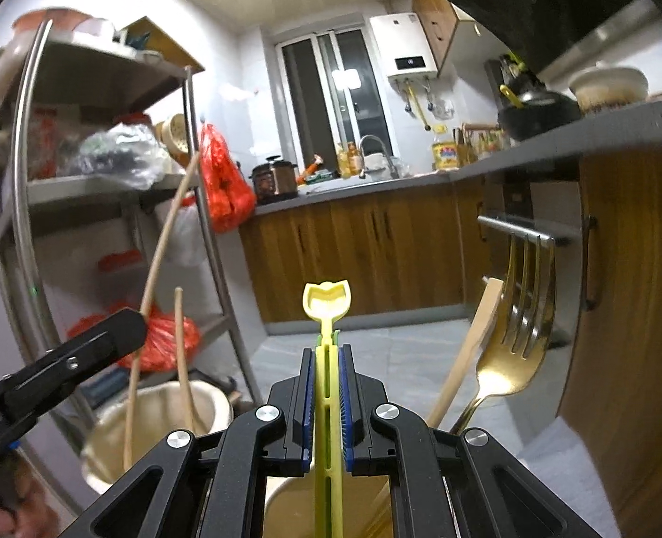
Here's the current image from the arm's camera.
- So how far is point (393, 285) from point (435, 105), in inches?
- It comes to 50.9 inches.
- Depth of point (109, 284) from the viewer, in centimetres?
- Somewhere near 67.7 centimetres.
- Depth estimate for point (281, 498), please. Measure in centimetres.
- Approximately 9.4 centimetres.
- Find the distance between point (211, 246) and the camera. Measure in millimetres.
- Roughly 788 millimetres from the viewpoint.
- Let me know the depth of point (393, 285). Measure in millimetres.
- That's 1508 millimetres.
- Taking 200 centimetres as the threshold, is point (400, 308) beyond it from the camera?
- no
